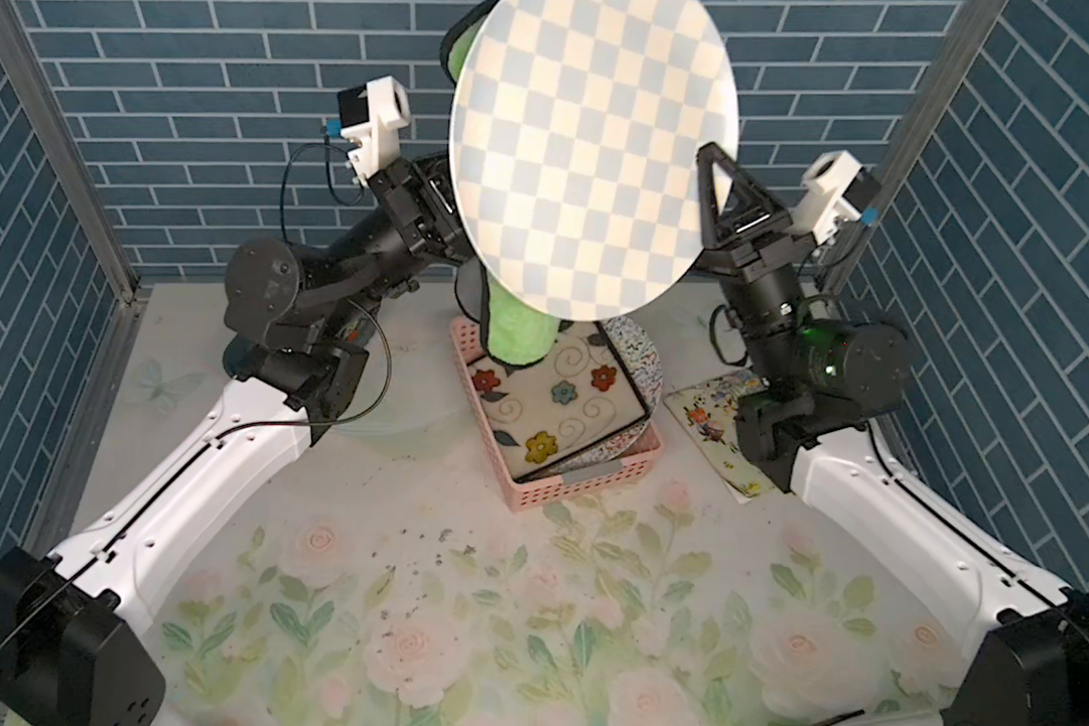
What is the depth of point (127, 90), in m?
1.004
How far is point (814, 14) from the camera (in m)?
0.923
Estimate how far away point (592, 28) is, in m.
0.510
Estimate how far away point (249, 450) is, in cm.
50.6
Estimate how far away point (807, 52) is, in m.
0.969
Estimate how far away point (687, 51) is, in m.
0.544
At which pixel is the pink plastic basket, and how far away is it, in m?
(619, 458), 0.941 m
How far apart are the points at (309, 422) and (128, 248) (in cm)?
82.8
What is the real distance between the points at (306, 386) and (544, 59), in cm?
28.0
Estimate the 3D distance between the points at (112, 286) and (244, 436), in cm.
86.2
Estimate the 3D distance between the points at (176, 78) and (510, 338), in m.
0.674
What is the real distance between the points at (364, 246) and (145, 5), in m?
0.606
